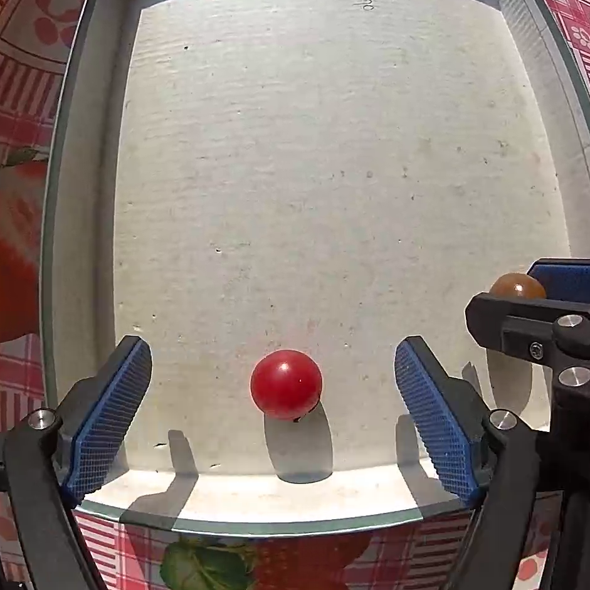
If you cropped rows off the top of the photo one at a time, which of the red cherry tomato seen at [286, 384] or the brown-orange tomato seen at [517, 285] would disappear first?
The brown-orange tomato

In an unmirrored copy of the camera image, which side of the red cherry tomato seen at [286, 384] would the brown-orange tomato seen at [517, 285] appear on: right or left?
Right

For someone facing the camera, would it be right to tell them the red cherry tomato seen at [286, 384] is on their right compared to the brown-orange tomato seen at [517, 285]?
Yes

